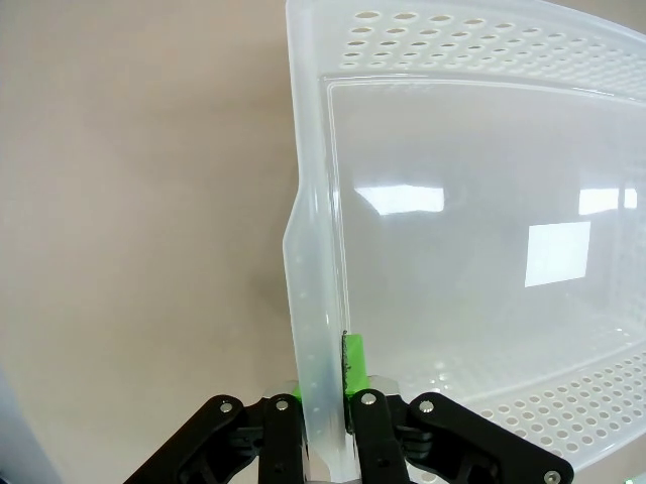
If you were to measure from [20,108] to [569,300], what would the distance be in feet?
1.32

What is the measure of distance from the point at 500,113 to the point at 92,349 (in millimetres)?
311

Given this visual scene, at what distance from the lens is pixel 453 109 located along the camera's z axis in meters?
0.17

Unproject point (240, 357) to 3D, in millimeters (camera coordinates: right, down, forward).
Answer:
(-53, 71, 224)

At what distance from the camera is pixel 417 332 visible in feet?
0.66

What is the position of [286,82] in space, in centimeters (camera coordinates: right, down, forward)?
(-1.9, -8.6, 17.7)

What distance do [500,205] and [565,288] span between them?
0.08 meters

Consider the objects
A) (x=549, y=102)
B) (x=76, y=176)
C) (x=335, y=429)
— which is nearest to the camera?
(x=335, y=429)

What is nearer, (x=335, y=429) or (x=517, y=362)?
(x=335, y=429)

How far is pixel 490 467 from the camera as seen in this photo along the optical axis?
2.90 inches

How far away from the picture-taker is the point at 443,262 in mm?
190

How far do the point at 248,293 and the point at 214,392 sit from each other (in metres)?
0.08

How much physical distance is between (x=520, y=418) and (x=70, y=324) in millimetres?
324

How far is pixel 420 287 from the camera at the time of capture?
193 mm

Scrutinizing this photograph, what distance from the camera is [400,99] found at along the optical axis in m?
0.17

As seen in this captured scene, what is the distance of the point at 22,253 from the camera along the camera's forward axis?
0.21 m

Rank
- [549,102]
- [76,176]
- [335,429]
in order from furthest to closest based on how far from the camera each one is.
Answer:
1. [76,176]
2. [549,102]
3. [335,429]

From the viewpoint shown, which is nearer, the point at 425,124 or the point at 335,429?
the point at 335,429

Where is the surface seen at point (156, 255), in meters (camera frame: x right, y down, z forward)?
(-0.100, 0.005, 0.207)

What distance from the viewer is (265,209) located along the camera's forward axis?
0.20 m

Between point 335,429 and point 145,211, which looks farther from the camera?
point 145,211

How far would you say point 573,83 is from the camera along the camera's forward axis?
156 millimetres

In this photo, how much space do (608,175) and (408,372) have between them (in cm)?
18.0
